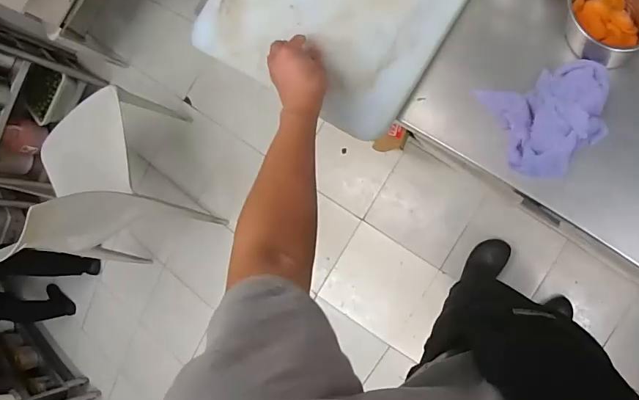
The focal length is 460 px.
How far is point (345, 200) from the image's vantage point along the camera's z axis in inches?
59.57

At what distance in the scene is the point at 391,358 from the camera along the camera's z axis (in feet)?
4.531

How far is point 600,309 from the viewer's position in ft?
3.857

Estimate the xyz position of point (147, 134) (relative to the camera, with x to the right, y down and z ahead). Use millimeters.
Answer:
(-722, -264, 1785)

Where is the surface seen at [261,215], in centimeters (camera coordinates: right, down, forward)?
(-5.3, 1.4, 41.4)

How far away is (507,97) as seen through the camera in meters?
0.559

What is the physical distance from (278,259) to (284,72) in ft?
0.855

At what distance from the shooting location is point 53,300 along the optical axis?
6.261 feet

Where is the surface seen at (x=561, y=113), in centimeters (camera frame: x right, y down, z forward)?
(29.3, -10.6, 49.1)

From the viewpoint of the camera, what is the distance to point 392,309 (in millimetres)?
1403

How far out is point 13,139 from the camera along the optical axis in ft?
5.552

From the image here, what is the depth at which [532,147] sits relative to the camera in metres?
0.518

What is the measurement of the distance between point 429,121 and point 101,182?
1042 millimetres

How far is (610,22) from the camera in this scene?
491 mm

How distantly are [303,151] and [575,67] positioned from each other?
1.202 feet
